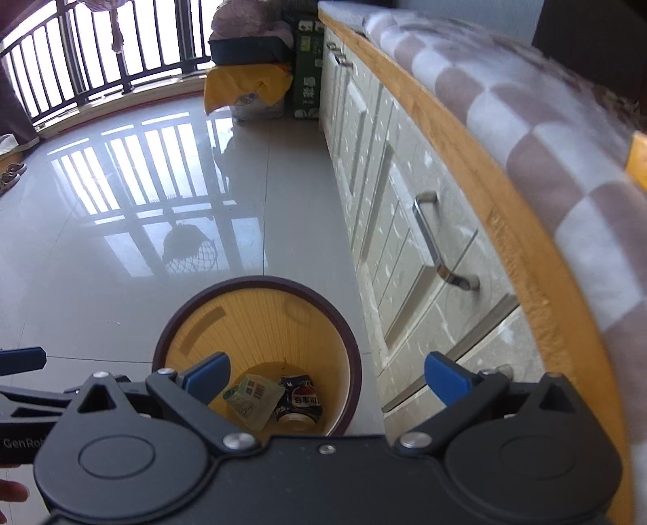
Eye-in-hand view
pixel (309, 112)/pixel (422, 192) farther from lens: Pixel (309, 112)
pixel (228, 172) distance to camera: 935 millimeters
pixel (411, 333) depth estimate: 337 millimeters
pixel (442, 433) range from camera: 58 millimeters
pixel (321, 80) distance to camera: 975 millimeters
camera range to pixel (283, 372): 566 millimeters
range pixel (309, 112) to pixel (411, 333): 1119 millimeters
